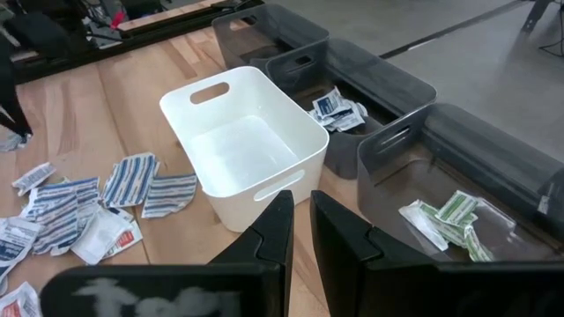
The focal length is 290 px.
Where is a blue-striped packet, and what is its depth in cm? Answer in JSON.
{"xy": [173, 188], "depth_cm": 35.9}
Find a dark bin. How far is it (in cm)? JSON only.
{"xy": [439, 153], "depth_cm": 35.1}
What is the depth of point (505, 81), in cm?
196.0
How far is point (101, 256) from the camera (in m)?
0.297
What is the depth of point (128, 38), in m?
0.647
